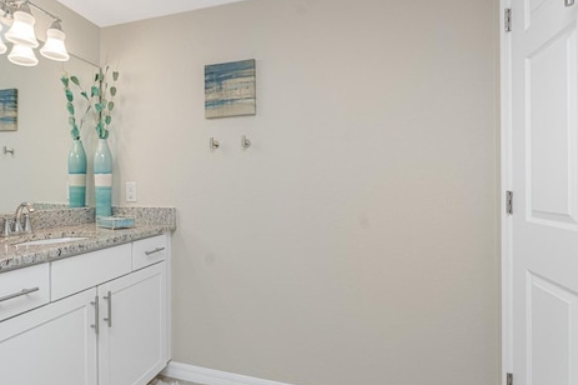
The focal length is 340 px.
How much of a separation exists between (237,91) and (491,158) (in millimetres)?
1332

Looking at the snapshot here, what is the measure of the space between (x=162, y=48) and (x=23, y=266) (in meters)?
1.55

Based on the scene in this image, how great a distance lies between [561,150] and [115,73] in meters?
2.33

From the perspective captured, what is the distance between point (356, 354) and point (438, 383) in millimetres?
395

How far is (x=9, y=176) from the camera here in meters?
1.61

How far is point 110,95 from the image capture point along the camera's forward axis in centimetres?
215

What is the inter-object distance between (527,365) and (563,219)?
0.63m

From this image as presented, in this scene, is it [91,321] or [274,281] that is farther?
[274,281]

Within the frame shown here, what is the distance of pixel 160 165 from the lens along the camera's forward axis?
6.81ft

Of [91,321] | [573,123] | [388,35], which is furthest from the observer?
[388,35]

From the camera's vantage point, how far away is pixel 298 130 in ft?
6.20

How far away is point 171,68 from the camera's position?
2.06 metres

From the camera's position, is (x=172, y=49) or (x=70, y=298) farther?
(x=172, y=49)

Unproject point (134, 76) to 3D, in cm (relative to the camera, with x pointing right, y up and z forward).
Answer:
(-103, 76, 212)

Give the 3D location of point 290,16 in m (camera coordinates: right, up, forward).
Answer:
(0.00, 0.99, 1.90)

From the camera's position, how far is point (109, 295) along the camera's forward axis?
4.93 ft

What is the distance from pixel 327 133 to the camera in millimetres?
1854

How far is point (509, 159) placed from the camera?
158cm

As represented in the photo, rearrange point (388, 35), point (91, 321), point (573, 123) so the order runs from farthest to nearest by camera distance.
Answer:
1. point (388, 35)
2. point (91, 321)
3. point (573, 123)

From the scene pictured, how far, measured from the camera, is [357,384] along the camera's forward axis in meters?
1.82

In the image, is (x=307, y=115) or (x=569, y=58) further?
(x=307, y=115)

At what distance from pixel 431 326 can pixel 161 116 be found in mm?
1926

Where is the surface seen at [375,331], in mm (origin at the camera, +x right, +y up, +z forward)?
(436, -726, 1803)
